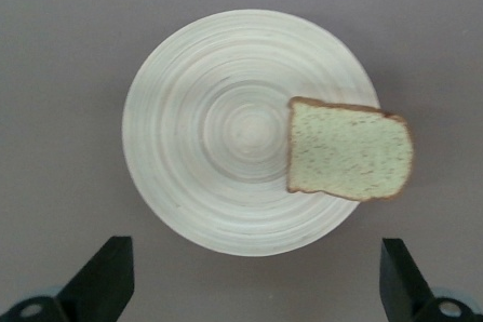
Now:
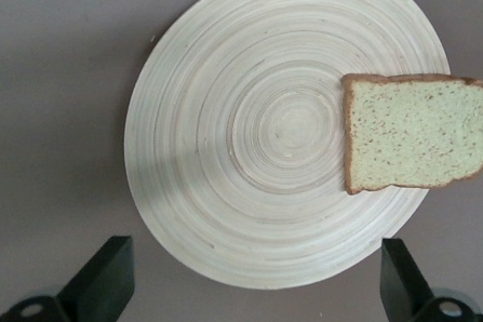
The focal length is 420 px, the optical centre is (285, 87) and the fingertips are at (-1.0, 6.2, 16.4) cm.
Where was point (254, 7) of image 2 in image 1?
[220, 37]
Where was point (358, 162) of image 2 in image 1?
[295, 167]
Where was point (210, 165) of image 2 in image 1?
[185, 146]
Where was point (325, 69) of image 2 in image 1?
[278, 90]
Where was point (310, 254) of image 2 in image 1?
[255, 233]
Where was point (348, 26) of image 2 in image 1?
[294, 59]
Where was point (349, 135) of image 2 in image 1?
[290, 144]
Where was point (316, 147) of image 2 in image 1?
[268, 150]
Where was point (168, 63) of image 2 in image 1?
[156, 69]
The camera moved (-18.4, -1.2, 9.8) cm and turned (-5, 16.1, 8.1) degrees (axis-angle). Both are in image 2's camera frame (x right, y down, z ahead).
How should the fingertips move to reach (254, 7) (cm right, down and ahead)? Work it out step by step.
Same point in image 1: (220, 37)
Lens distortion: small
Corrected for the turn = (220, 37) rotated by (5, -16.1, -8.1) degrees = (78, 13)
Disparity in x = 78 − 254 = -176 px
Pixels from centre = 78 − 285 = -207 px
Depth = (focal length × move right − pixels from centre × move ahead) / disparity = (420 × (-18.4) − (-207) × 9.8) / (-176) = (-7728 − (-2028.6)) / (-176) = -5699.4 / (-176) = 32.4 cm
Right of the camera = (x − centre x) × depth / focal length = (254 − 285) × 32.4 / 420 = -2.4 cm
Down from the camera = (y − centre y) × depth / focal length = (7 − 87) × 32.4 / 420 = -6.2 cm
Offset = (right, down, depth) − fingertips = (-2.4, -6.2, 32.4) − (-1.0, 6.2, 16.4) = (-1.4, -12.4, 16.0) cm
Would closing now pinch that exact spot? no
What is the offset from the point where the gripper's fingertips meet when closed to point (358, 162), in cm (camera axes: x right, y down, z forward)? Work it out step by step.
Same point in image 1: (295, 167)
Lens distortion: small
Corrected for the turn = (295, 167) rotated by (5, -16.1, -8.1) degrees = (184, 137)
Disparity in x = 184 − 358 = -174 px
Pixels from centre = 184 − 285 = -101 px
Depth = (focal length × move right − pixels from centre × move ahead) / disparity = (420 × (-18.4) − (-101) × 9.8) / (-174) = (-7728 − (-989.8)) / (-174) = -6738.2 / (-174) = 38.7 cm
Right of the camera = (x − centre x) × depth / focal length = (358 − 285) × 38.7 / 420 = 6.7 cm
Down from the camera = (y − centre y) × depth / focal length = (162 − 87) × 38.7 / 420 = 6.9 cm
Offset = (right, down, depth) − fingertips = (6.7, 6.9, 38.7) − (-1.0, 6.2, 16.4) = (7.7, 0.7, 22.3) cm
Would closing now pinch that exact spot? no
